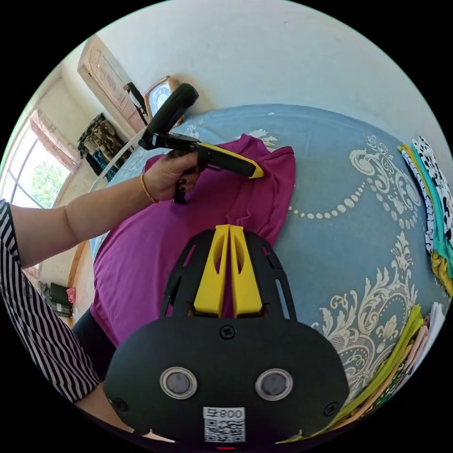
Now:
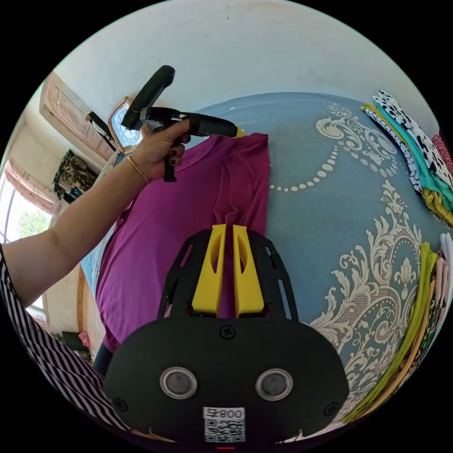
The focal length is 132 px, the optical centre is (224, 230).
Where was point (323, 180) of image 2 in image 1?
[341, 216]
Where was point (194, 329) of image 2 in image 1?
on the gripper
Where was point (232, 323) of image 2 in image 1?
on the gripper
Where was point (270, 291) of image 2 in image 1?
on the gripper
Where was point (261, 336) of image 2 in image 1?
on the gripper
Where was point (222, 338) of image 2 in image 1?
on the gripper
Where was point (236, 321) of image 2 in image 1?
on the gripper
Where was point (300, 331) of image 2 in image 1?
on the gripper
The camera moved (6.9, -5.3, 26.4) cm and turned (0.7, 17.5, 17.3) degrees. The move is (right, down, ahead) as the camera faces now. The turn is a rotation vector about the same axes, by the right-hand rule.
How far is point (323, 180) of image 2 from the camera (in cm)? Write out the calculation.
In image 1: (341, 216)
Lens distortion: too large to triangulate
Depth by eye ≈ 17.5 cm
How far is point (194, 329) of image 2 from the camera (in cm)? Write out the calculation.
In image 1: it moves with the camera, so can't triangulate
Depth by eye ≈ 4.5 cm
